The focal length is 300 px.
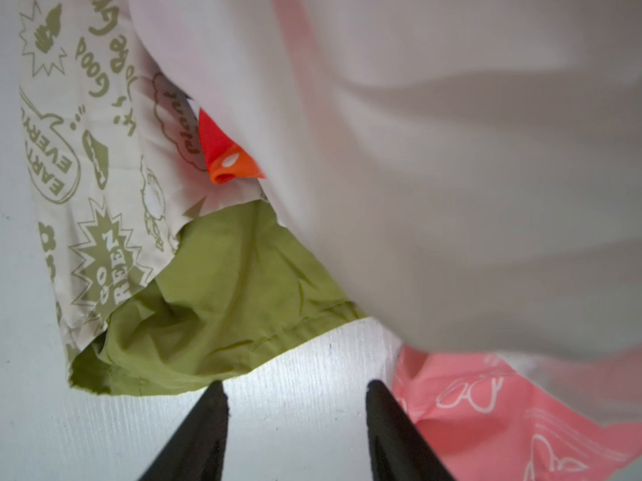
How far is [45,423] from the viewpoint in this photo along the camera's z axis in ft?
0.70

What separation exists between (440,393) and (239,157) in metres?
0.16

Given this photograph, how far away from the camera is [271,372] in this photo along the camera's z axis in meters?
0.21

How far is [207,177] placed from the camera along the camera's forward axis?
5.23 inches

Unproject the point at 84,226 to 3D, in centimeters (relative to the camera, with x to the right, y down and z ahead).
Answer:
(-13.4, -0.8, 15.5)

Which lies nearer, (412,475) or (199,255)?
(412,475)

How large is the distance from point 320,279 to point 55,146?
0.545 feet

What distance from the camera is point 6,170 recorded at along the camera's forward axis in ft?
0.60

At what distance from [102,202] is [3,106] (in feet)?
0.39

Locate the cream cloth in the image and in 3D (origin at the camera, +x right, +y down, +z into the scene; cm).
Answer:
(83, 154), at (-12.7, -4.3, 14.4)

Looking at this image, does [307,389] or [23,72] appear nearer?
[23,72]

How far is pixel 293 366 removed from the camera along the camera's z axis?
0.21 metres

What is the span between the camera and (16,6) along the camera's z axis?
0.557 feet

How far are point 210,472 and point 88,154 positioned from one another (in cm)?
15.2

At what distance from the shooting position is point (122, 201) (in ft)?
0.49

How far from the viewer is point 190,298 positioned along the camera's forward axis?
0.556ft

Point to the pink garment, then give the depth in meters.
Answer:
[505, 419], 0.183 meters

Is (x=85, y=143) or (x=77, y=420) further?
(x=77, y=420)

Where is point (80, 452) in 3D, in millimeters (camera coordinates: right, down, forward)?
(-185, 152, 216)
